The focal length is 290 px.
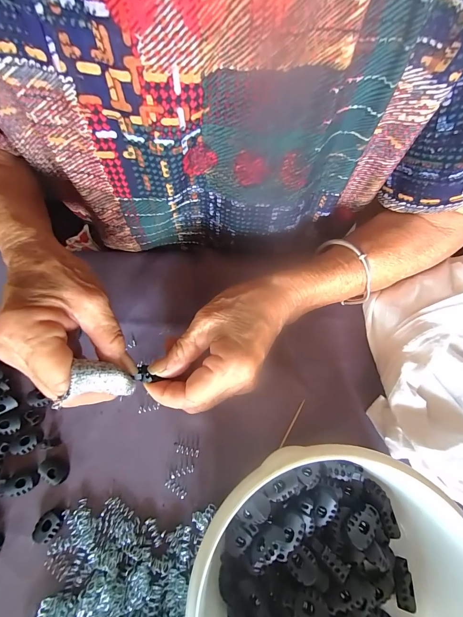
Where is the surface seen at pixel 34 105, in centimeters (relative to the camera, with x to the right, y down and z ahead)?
(-12.0, -12.2, 18.5)

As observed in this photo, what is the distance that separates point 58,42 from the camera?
15.2 cm

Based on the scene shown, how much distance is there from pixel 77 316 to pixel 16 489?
0.154 metres

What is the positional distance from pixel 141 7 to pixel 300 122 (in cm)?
9.4

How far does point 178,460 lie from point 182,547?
0.193ft

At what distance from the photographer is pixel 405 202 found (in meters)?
0.238

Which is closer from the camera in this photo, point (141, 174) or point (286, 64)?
point (286, 64)

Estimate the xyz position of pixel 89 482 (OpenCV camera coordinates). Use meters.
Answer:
(-0.114, 0.141, 0.224)

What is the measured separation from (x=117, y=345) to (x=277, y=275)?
126mm

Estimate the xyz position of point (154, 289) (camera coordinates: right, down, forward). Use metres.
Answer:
(-0.075, -0.018, 0.286)

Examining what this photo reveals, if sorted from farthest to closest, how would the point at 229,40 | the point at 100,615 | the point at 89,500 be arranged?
1. the point at 89,500
2. the point at 100,615
3. the point at 229,40

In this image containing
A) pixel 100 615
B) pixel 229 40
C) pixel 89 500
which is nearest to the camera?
pixel 229 40

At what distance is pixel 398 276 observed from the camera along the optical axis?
24.2 centimetres

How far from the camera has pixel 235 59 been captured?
153 mm

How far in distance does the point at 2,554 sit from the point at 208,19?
1.179 ft

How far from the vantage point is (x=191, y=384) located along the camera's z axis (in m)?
0.189

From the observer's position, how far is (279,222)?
0.812 ft

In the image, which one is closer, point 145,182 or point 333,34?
point 333,34

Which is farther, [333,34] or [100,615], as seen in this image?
[100,615]

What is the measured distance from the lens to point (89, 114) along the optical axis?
177mm

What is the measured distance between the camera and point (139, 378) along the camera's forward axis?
0.675 feet

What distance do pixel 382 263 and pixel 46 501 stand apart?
0.328 meters

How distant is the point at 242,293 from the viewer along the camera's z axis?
20.9cm
